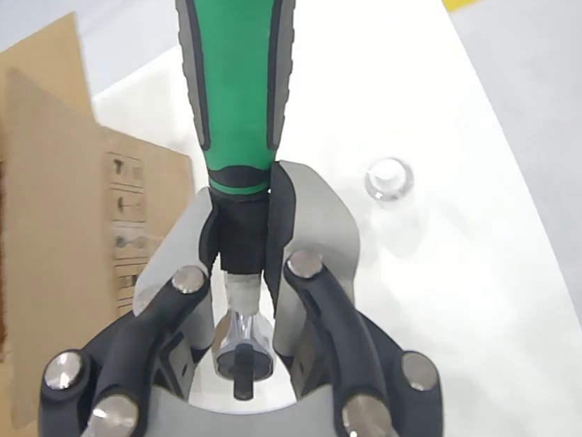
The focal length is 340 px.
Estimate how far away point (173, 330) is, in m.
0.077
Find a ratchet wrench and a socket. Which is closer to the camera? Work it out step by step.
Ratchet wrench: at (235, 34), depth ~ 7.8 cm
Socket: at (390, 177), depth ~ 27.4 cm
Depths: 7.8 < 27.4
Closer to the camera: ratchet wrench
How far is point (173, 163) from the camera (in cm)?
42.9
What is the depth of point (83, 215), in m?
0.279
